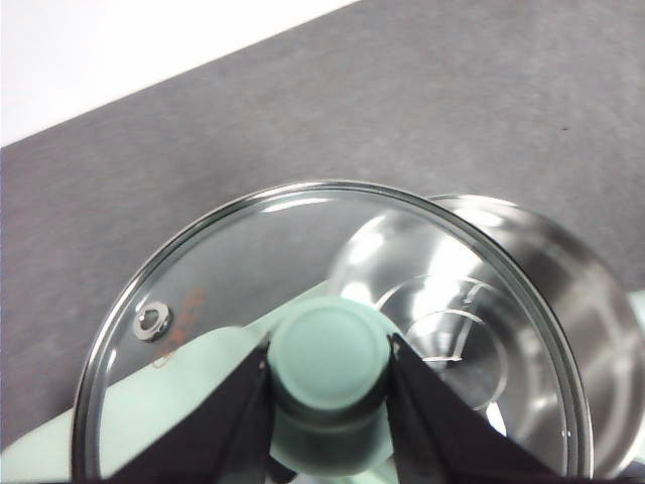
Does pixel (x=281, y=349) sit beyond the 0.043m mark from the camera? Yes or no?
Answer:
Yes
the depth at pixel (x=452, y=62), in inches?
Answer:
That's 20.4in.
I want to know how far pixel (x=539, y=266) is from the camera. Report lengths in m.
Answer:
Looks like 0.247m.
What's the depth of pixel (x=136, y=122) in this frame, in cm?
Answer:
Around 46.7cm.
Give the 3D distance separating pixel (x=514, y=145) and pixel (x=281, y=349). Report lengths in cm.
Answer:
The distance is about 42.2cm.
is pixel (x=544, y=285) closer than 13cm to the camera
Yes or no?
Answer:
No
